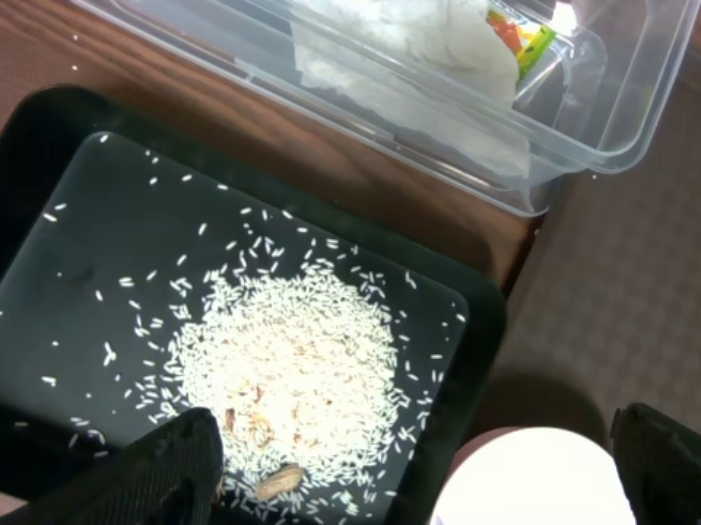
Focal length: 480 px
hand-cam up/down offset from the gripper axis to the black tray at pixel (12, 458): 0.13 m down
end effector to the black tray axial: 0.10 m
end effector lateral offset to the black tray: 0.21 m to the left
